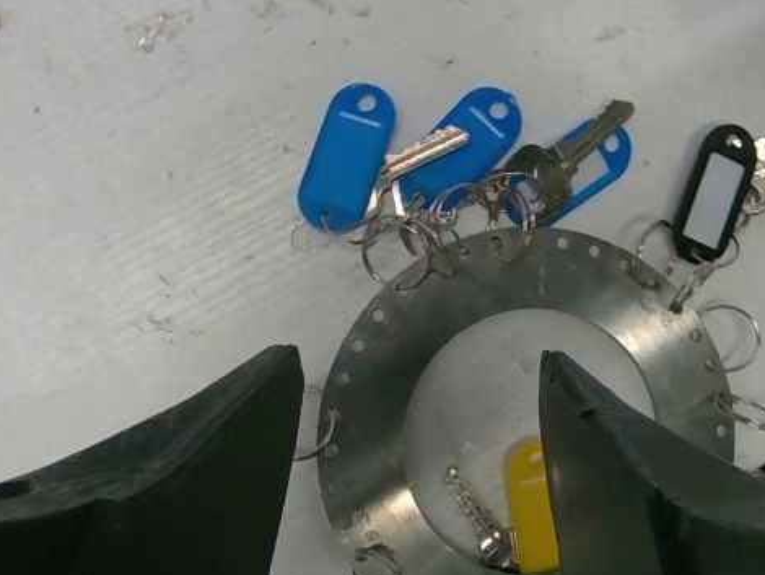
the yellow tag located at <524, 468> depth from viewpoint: 22.9 centimeters
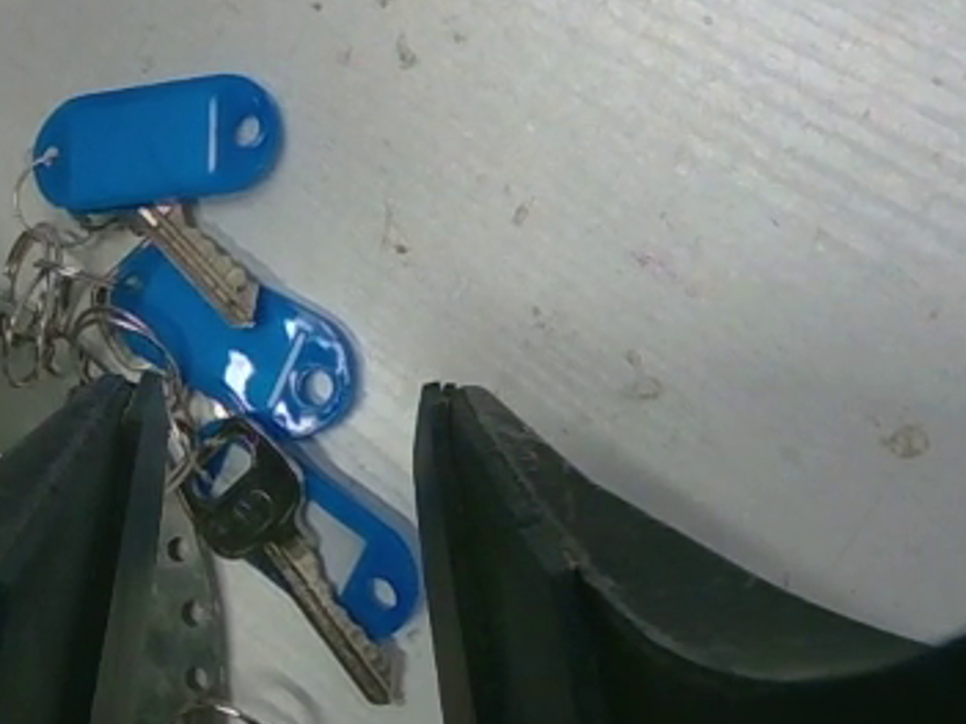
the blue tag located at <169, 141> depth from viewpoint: 21.2 centimeters
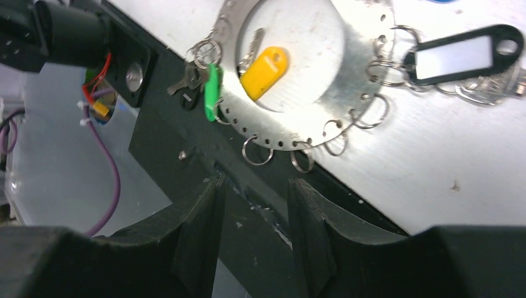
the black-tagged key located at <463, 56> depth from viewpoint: 12.9 centimeters
